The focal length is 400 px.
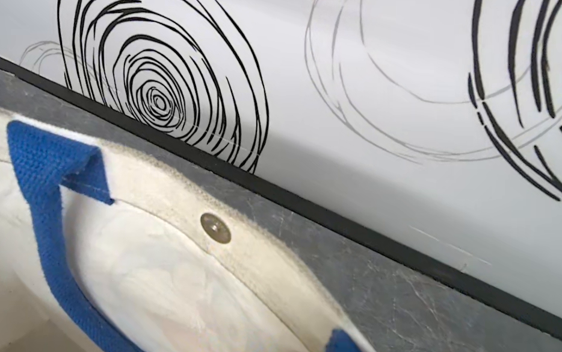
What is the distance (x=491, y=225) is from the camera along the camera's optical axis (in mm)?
403

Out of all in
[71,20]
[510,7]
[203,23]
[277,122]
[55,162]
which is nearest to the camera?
[55,162]

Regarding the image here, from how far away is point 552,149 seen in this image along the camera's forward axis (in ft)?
1.113

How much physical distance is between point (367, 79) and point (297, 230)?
0.509 ft

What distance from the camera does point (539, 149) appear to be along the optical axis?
0.343 metres

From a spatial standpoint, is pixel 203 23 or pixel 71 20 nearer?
pixel 203 23

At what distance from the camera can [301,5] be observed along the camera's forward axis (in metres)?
0.352

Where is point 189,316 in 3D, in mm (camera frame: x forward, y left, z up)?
(198, 47, -66)

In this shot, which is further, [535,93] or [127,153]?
[535,93]

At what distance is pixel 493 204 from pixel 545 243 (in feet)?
0.176

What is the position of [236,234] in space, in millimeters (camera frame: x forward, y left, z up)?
(141, 16, -19)

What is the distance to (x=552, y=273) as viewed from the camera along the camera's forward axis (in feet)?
1.327

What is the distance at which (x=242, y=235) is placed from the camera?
0.140m

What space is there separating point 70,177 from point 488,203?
36.0 cm

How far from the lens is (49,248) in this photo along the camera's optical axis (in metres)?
0.178

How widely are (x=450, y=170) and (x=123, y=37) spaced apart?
1.248ft

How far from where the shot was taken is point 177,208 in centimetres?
15.2

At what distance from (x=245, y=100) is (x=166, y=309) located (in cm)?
27.6

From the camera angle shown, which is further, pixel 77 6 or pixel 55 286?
pixel 77 6

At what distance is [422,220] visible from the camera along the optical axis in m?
0.433

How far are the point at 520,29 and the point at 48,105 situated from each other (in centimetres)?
50.6

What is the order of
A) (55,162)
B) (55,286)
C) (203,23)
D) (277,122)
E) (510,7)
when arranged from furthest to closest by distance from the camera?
(277,122) > (203,23) > (510,7) > (55,286) > (55,162)

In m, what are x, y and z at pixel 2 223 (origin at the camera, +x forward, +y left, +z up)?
(0.201, 0.151, -0.024)
